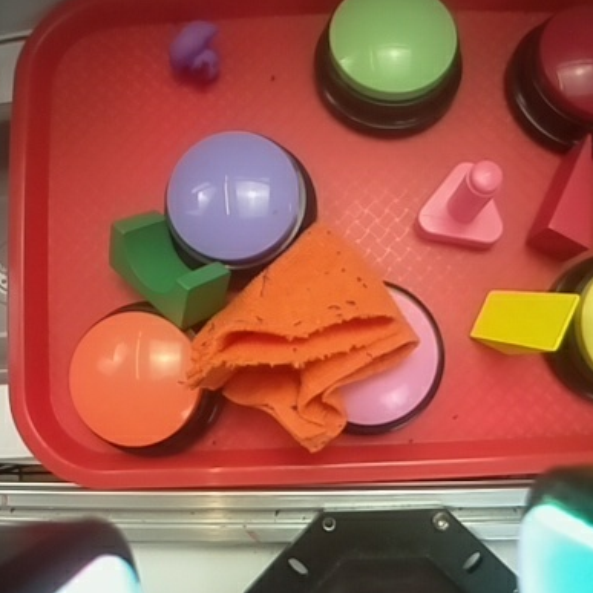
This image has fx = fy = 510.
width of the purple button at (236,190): 7.5 cm
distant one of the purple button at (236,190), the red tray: the red tray
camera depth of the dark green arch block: 27.6 cm
